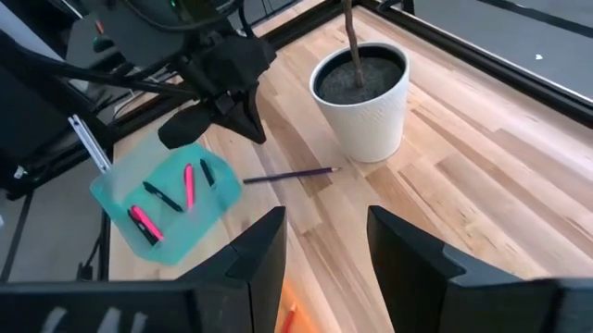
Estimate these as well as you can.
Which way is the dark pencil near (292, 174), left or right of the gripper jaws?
Left, no doubt.
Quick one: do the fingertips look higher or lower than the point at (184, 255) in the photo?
In the photo, the fingertips appear higher than the point at (184, 255).
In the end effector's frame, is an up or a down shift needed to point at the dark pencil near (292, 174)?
Move down.
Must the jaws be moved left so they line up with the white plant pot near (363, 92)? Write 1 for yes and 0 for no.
0
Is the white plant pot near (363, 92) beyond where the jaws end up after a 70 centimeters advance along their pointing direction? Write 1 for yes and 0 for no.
0
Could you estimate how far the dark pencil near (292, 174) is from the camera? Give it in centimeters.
About 50.9 centimeters from the camera.
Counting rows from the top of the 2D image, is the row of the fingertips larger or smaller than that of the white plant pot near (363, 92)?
The row number is larger for the fingertips.
